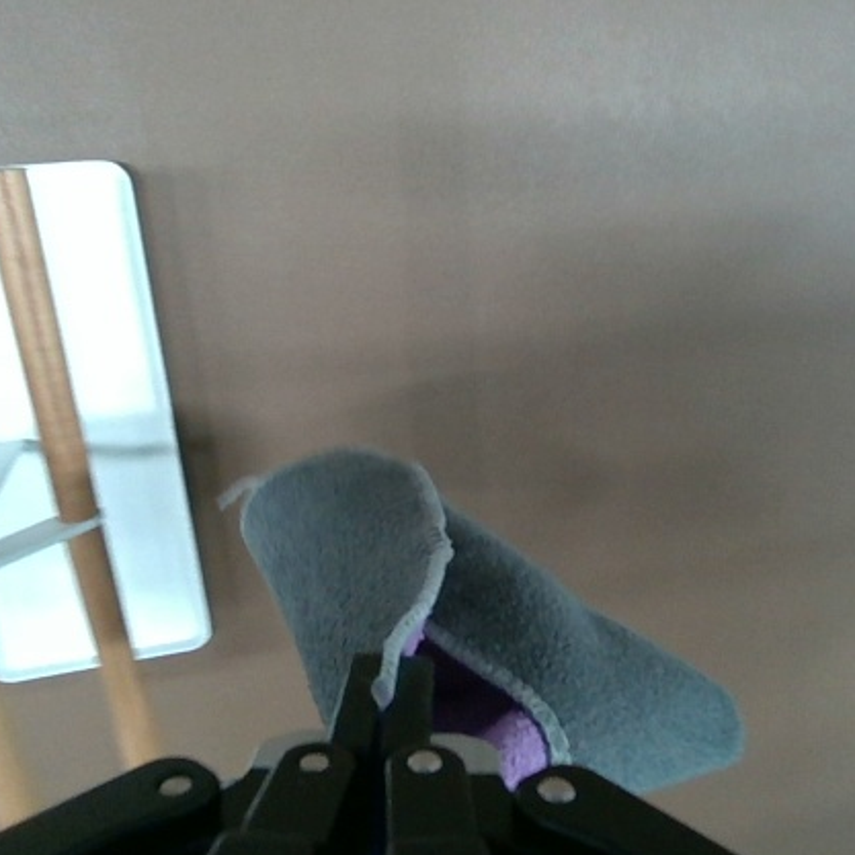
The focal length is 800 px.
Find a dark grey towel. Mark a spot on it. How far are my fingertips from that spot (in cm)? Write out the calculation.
Where the fingertips would meet: pixel (389, 731), depth: about 16.4 cm
Dark grey towel: pixel (372, 564), depth: about 17.5 cm
Ahead = object depth - fingertip depth = 17.5 - 16.4 = 1.1 cm
Right of the fingertips: about -0.4 cm
Down from the fingertips: about -3.3 cm
Total distance = sqrt(ahead^2 + right^2 + down^2) = sqrt(1.1^2 + (-0.4)^2 + (-3.3)^2) = 3.5 cm
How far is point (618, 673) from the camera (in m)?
0.198
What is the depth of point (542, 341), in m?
0.411
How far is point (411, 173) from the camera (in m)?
0.368
